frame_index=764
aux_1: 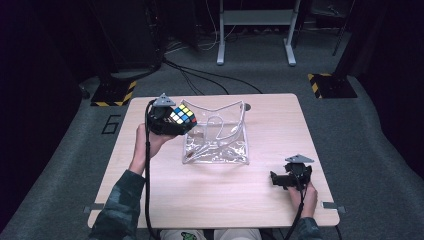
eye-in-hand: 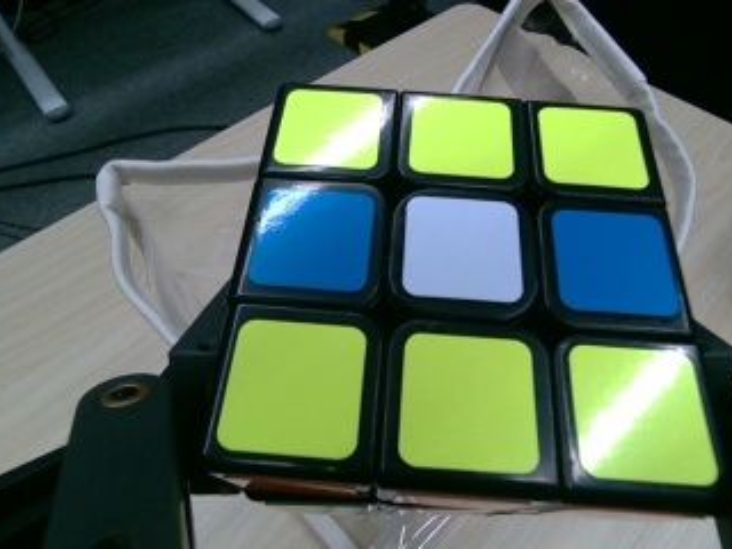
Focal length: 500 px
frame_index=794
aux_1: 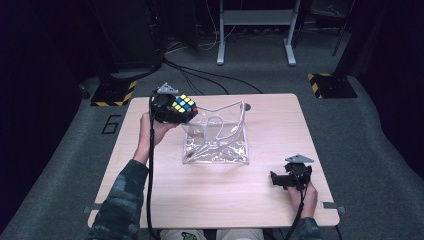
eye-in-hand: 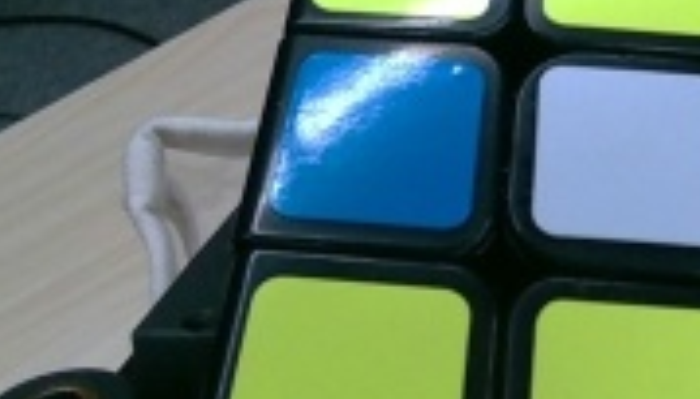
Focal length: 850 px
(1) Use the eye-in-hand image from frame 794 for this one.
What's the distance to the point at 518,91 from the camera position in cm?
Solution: About 8.0 cm.
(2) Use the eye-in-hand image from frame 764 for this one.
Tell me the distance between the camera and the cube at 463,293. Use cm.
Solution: About 7.2 cm.
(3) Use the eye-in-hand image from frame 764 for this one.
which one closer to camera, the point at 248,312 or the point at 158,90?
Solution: The point at 248,312.
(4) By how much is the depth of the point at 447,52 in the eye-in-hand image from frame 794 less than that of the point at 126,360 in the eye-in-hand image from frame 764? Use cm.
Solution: 26.1 cm.
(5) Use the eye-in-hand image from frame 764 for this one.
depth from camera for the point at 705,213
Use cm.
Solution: About 40.4 cm.
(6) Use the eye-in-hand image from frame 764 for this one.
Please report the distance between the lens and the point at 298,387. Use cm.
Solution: About 6.6 cm.
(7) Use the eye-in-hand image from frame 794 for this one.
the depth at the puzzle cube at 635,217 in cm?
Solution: About 7.1 cm.
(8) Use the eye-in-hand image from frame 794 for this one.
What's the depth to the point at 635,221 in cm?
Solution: About 7.1 cm.
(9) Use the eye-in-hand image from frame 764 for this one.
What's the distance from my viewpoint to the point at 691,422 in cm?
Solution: About 6.2 cm.
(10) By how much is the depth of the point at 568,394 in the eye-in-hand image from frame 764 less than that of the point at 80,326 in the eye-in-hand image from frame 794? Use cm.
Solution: 30.2 cm.
